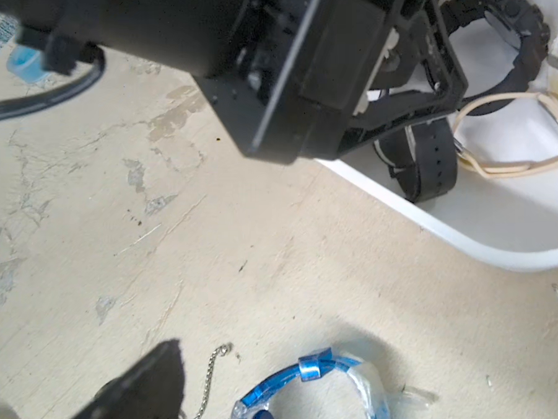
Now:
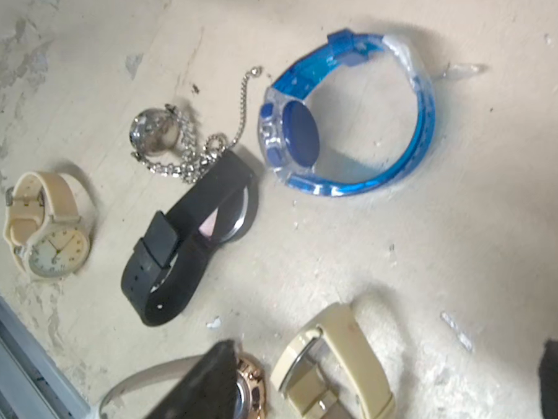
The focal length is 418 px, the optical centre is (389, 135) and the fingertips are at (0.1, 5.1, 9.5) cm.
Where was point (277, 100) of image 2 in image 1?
[245, 417]
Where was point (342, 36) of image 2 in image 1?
[311, 359]
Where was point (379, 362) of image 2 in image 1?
out of view
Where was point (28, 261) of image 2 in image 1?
out of view
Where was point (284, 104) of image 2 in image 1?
out of view
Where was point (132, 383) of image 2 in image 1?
out of view
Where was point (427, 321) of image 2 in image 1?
out of view
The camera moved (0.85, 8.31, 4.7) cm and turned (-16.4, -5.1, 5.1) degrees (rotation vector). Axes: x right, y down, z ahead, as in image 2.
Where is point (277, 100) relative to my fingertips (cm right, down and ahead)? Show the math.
In image 1: (245, 417)
Lens distortion: small, but non-square pixels can throw off triangulation
Depth ≈ 18.5 cm
Right of the camera ≈ -4.9 cm
Down from the camera ≈ -1.4 cm
From the fingertips = (right, down, depth) − fingertips = (-4.9, -1.4, 18.5) − (0.1, 5.1, 9.5) = (-5.0, -6.5, 9.0) cm
If I closed now, would that point be between the fingertips? no
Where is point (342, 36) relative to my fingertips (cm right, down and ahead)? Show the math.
In image 1: (311, 359)
Lens distortion: small, but non-square pixels can throw off triangulation
Depth ≈ 18.1 cm
Right of the camera ≈ -2.0 cm
Down from the camera ≈ -4.0 cm
From the fingertips = (right, down, depth) − fingertips = (-2.0, -4.0, 18.1) − (0.1, 5.1, 9.5) = (-2.1, -9.1, 8.6) cm
If I closed now, would that point be between the fingertips? no
